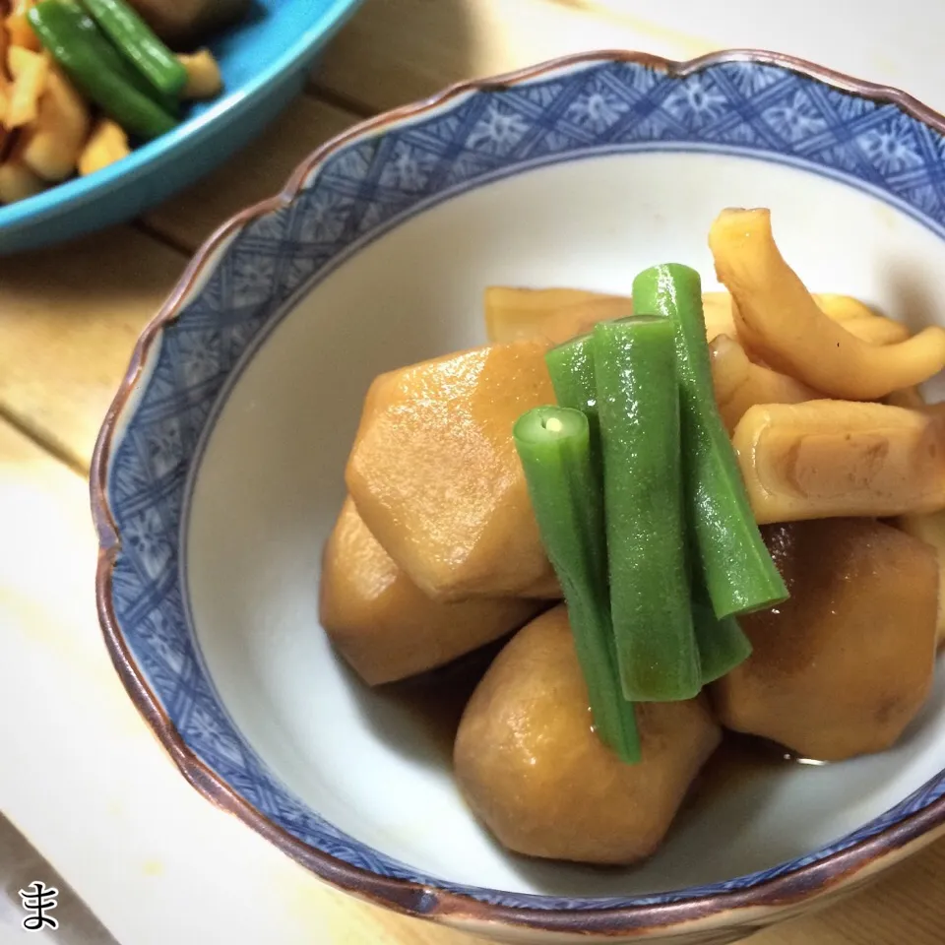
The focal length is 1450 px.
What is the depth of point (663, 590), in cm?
15.1
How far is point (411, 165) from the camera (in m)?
0.195
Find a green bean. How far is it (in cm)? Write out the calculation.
Pixel: (646, 508)
Endpoints: (631, 319), (661, 700)
Size in pixels = √((661 − 631)² + (700 − 319)²) = 382 px
Actual size ≈ 4.0 cm
Depth = focal length × actual size / size in pixels = 1450 × 4.0 / 382 = 15.2 cm
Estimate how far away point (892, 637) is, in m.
0.160
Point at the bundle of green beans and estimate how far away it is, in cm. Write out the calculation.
Pixel: (647, 508)
Endpoints: (635, 280), (639, 756)
Size in pixels = √((639 − 635)² + (756 − 280)²) = 476 px
Actual size ≈ 5.0 cm
Depth = focal length × actual size / size in pixels = 1450 × 5.0 / 476 = 15.2 cm
